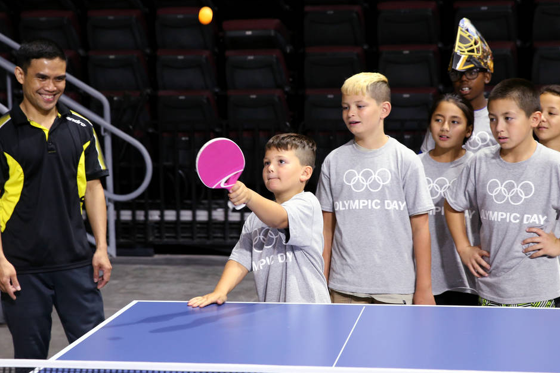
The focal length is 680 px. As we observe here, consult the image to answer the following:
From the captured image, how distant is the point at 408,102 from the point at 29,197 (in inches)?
202

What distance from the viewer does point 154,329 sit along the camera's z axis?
2.09 m

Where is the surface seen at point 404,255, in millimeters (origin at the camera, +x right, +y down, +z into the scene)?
(520, 286, 2818)

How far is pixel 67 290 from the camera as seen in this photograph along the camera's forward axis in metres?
2.95

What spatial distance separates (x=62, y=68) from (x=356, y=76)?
4.21ft

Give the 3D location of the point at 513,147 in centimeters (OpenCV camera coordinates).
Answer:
(94, -16, 271)

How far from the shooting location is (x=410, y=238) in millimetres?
2835

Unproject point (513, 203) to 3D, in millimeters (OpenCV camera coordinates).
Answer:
(921, 68, 2663)

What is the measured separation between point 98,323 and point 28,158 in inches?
30.9

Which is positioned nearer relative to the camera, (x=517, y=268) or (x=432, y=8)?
(x=517, y=268)

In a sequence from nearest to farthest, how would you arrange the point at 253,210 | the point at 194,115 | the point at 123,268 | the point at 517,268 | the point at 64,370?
the point at 64,370 → the point at 253,210 → the point at 517,268 → the point at 123,268 → the point at 194,115

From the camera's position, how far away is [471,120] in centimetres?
308

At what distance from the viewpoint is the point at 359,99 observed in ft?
9.28

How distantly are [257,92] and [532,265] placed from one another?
17.4 feet

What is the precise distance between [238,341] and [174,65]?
240 inches

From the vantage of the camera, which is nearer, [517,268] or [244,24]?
[517,268]

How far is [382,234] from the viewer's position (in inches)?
110

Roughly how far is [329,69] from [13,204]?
17.1 ft

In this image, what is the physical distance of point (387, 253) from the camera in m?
2.80

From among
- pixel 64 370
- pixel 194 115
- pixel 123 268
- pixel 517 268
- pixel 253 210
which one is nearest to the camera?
pixel 64 370

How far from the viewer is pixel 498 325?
6.75ft

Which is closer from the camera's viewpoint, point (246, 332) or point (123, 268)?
point (246, 332)

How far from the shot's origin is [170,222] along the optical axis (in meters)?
7.32
